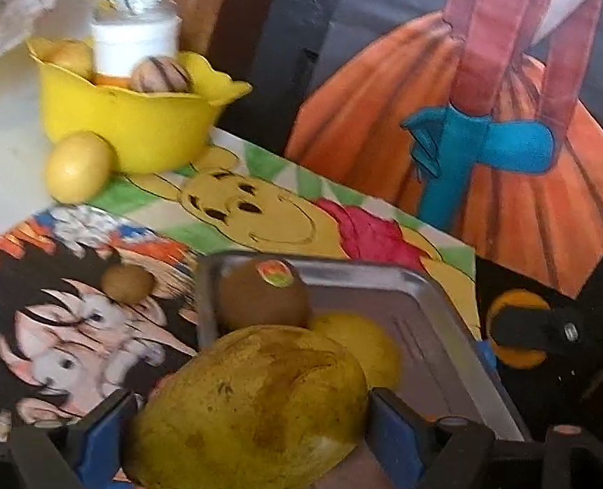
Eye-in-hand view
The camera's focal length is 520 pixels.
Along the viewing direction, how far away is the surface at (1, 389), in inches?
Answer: The camera is 8.8 in from the surface at (1, 389).
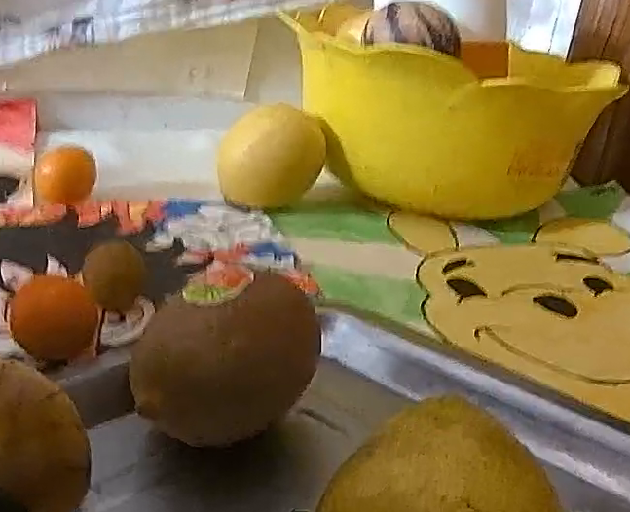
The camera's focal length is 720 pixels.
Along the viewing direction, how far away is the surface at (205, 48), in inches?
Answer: The camera is 20.0 in from the surface at (205, 48).
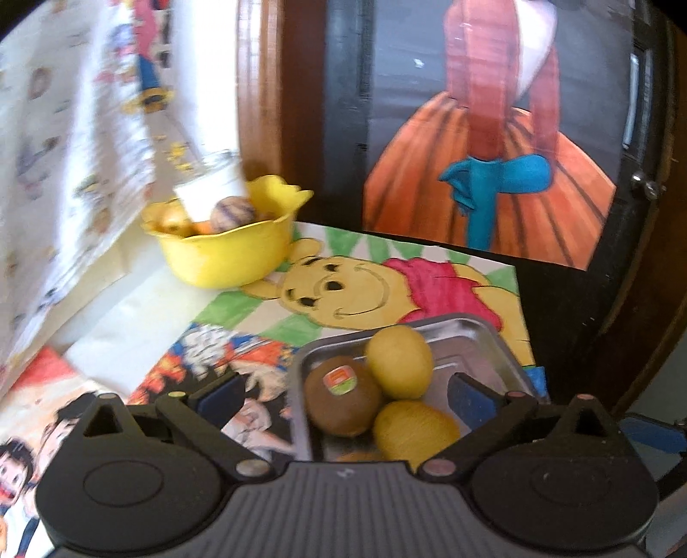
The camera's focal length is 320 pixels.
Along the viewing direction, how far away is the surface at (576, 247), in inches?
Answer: The camera is 24.8 in from the surface at (576, 247).
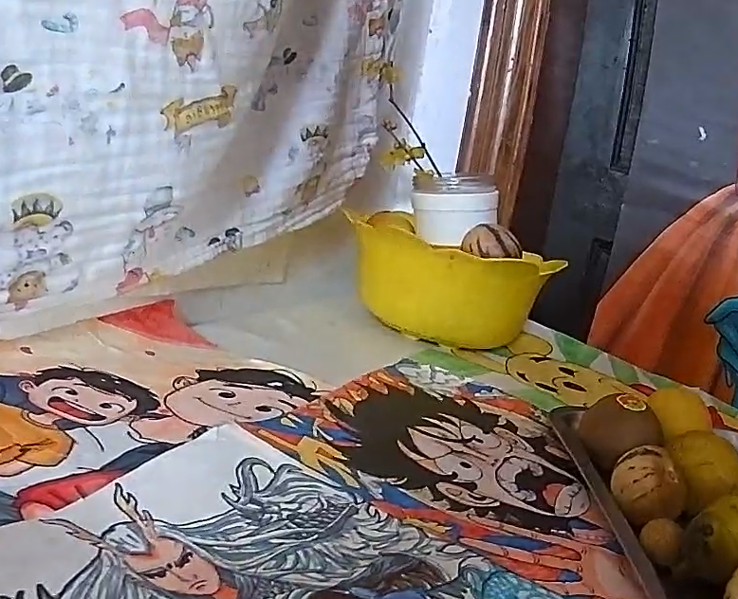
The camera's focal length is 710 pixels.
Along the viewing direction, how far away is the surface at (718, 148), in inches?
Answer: The camera is 34.8 in from the surface at (718, 148).
